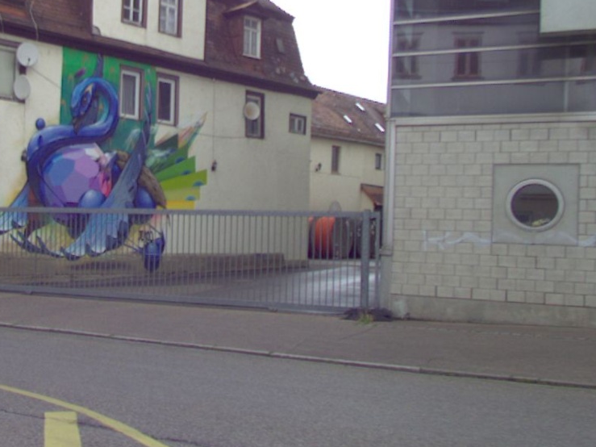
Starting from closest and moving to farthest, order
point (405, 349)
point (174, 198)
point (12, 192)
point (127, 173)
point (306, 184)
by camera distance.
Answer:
1. point (405, 349)
2. point (12, 192)
3. point (127, 173)
4. point (174, 198)
5. point (306, 184)

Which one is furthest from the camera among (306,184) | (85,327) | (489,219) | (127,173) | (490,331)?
(306,184)

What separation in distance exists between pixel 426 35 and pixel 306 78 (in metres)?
12.5

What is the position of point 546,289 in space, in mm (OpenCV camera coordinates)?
(4158, 1111, 15545)

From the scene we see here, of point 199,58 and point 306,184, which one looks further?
point 306,184

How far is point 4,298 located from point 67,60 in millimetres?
7124

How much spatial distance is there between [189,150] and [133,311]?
9940 mm

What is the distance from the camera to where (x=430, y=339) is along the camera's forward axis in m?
13.6

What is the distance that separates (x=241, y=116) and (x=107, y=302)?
11871 millimetres

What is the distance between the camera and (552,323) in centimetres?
1549

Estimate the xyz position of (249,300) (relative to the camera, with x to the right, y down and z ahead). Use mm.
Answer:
(-995, 1513, 16460)

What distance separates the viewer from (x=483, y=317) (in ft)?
51.6

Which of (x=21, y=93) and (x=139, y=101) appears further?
(x=139, y=101)

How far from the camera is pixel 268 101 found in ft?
94.9

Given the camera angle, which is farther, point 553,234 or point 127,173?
point 127,173

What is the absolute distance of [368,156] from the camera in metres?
52.7

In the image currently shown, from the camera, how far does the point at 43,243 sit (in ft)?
68.2

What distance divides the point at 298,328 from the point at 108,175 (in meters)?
10.2

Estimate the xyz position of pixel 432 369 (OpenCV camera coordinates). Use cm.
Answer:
(158, 176, 1068)

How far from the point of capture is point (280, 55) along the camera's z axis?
30.4m

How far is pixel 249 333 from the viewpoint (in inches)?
542

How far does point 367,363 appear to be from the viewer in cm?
1104

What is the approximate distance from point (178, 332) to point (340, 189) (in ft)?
122
